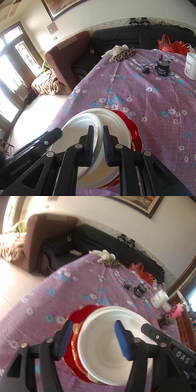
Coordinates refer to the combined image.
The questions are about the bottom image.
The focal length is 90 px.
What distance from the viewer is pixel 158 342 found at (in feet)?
0.337

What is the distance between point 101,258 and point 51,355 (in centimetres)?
59.1

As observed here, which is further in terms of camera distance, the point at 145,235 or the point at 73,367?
the point at 145,235

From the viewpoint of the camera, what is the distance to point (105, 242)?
1338mm

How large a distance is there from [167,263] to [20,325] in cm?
215.1

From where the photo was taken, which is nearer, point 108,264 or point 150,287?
point 108,264

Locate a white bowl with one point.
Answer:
(106, 348)

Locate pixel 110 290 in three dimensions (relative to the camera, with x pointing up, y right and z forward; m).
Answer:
(0.014, 0.052, 0.401)

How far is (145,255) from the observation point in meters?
1.455

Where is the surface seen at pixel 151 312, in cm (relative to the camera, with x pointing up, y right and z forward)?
(-9.9, 30.9, 45.6)

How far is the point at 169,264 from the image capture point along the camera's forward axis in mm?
1411

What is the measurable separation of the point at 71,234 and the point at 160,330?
69.00 inches

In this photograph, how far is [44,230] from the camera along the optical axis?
0.822m

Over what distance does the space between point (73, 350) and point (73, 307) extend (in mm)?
146

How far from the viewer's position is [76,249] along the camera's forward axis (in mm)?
1424

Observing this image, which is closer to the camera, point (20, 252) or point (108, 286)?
point (108, 286)

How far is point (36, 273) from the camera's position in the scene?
4.023 feet

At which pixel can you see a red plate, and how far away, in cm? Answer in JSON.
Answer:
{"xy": [68, 352], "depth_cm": 14.0}

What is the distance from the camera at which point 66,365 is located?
14.8 centimetres
